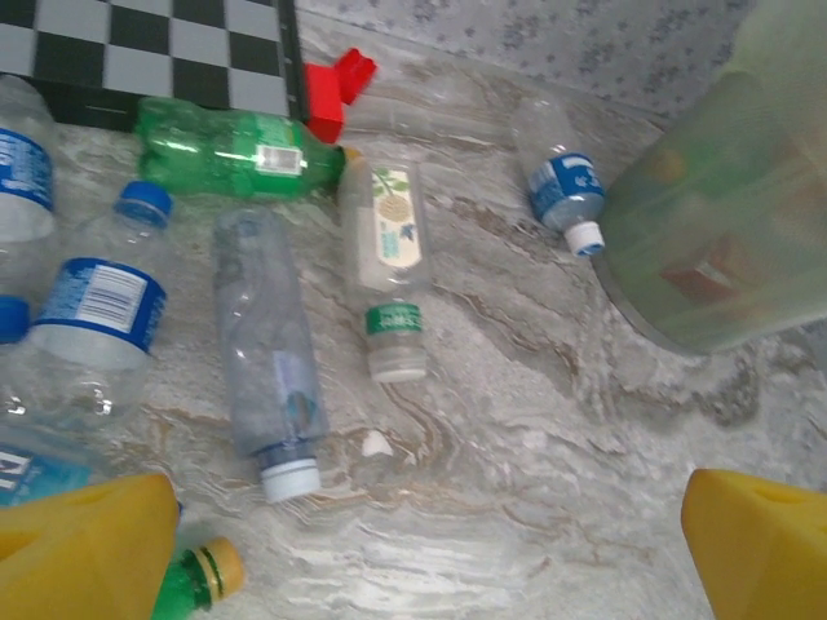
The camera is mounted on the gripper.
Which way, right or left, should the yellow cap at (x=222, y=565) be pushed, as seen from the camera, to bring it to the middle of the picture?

Right.

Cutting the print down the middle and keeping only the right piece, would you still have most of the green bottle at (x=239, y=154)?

No.

